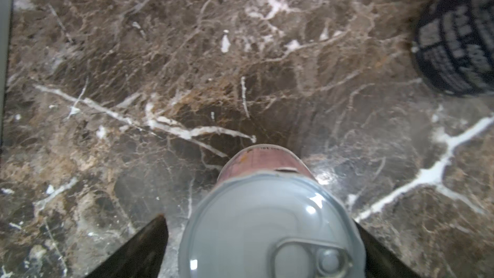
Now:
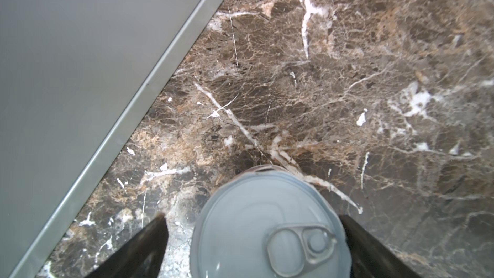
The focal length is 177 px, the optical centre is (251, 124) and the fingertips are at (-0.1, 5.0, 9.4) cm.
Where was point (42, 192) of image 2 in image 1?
out of view
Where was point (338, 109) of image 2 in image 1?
[198, 44]
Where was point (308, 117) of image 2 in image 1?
[171, 68]
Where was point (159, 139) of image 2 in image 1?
[31, 164]
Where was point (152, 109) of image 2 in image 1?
[4, 136]
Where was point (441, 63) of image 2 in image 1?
out of view
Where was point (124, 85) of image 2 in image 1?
out of view
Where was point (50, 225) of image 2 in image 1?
out of view
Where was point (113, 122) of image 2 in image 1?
out of view
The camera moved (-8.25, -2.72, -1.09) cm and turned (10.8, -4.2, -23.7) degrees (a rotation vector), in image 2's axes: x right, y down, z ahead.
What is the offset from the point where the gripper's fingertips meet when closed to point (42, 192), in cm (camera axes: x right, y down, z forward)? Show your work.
Same point in image 1: out of view, so can't triangulate
Depth by eye: about 12.7 cm
Right of the camera: about -15.1 cm
Down from the camera: about 4.5 cm
From the fingertips = (right, down, depth) - fingertips = (-15.1, 4.5, 12.7) - (-0.1, 5.0, 9.4) = (-15.0, -0.5, 3.3) cm
Is that point where the fingertips would close? no
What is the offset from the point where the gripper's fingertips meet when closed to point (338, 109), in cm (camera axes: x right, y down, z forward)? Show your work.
Same point in image 1: (198, 44)
Lens distortion: small
Corrected for the turn = (198, 44) rotated by (-10.8, 4.2, 23.7) degrees = (242, 71)
Disparity in x = 242 - 338 = -96 px
Pixels from centre = 242 - 251 = -9 px
Depth = (focal length * move right - pixels from centre * move ahead) / disparity = (177 * (-8.25) - (-9) * (-1.09)) / (-96) = (-1460.25 - 9.81) / (-96) = -1470.06 / (-96) = 15.3 cm
Right of the camera = (x - centre x) * depth / focal length = (338 - 251) * 15.3 / 177 = 7.5 cm
Down from the camera = (y - centre y) * depth / focal length = (109 - 124) * 15.3 / 177 = -1.3 cm
From the fingertips = (right, down, depth) - fingertips = (7.5, -1.3, 15.3) - (-0.1, 5.0, 9.4) = (7.6, -6.3, 5.9) cm
Is that point where the fingertips would close? no
